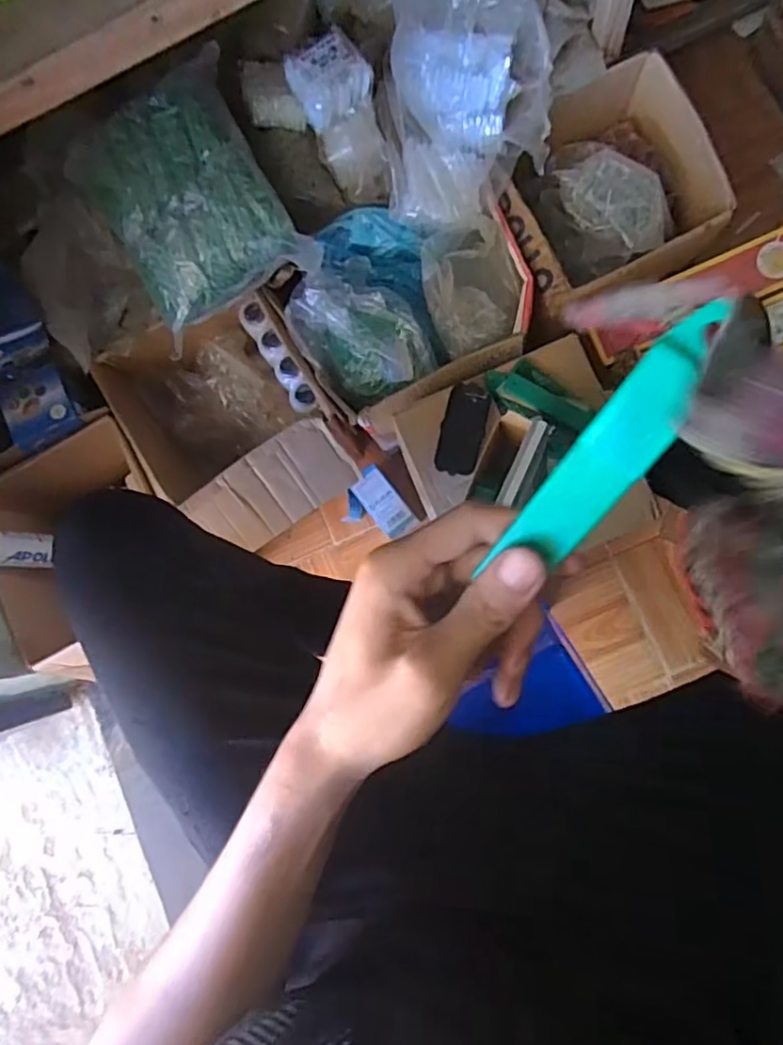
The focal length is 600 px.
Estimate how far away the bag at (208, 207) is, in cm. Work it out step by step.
Edge pixels: (135, 96), (236, 300)
True span ≈ 27.9 cm
Span in pixels = sqrt((236 - 135)^2 + (300 - 96)^2) = 228 px
Distance from the camera = focal length * true span / span in pixels = 600 * 27.9 / 228 = 73.4 cm
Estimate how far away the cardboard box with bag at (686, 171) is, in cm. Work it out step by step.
Edge pixels: (514, 235), (709, 134)
True span ≈ 30.9 cm
Span in pixels = sqrt((709 - 514)^2 + (235 - 134)^2) = 220 px
Distance from the camera = focal length * true span / span in pixels = 600 * 30.9 / 220 = 84.3 cm
